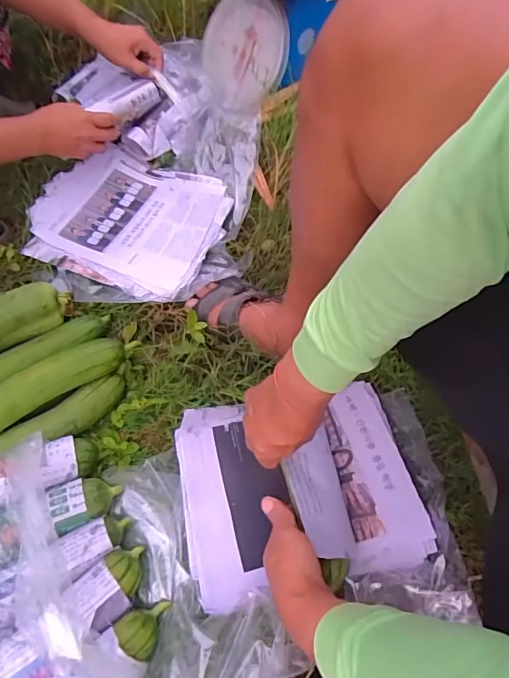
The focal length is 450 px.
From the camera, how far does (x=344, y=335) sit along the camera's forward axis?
34.9 centimetres

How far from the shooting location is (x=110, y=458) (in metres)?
0.611

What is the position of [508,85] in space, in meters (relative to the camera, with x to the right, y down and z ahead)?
(0.125, -0.125, 0.224)

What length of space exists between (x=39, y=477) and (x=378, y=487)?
0.423m

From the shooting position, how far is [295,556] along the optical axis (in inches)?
17.51

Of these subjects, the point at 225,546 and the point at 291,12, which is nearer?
the point at 225,546

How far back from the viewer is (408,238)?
0.900 ft

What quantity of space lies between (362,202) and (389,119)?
0.214 ft

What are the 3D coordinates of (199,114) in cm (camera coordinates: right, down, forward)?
(-10.1, -41.1, 83.1)

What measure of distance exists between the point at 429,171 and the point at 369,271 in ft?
0.232

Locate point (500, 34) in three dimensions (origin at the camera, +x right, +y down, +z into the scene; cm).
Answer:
(14.5, -17.9, 26.8)

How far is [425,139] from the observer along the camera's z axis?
310mm

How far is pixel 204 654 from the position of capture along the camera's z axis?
1.496ft

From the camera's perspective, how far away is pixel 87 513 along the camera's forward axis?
0.554 meters

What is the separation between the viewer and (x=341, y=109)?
0.323 metres

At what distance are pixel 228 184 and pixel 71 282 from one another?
0.982ft

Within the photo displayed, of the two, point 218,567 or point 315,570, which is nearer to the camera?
point 315,570

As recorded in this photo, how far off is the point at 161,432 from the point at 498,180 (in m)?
0.488

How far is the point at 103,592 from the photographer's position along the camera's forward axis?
1.656 ft

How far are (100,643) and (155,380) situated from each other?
29.7 cm

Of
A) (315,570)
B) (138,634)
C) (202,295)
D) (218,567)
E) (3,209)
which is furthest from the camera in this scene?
(3,209)

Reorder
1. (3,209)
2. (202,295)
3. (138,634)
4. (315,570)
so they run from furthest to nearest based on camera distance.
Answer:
1. (3,209)
2. (202,295)
3. (138,634)
4. (315,570)

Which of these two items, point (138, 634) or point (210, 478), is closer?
point (138, 634)
